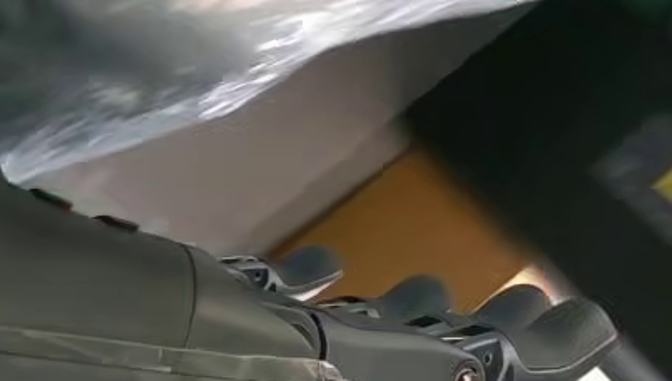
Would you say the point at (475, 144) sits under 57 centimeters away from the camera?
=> Yes.
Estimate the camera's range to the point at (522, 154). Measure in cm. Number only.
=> 35
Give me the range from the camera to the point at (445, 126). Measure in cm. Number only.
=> 37
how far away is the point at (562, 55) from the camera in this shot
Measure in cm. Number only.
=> 36
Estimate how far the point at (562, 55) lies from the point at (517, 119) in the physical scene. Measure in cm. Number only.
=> 4
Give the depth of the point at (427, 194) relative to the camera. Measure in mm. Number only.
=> 401
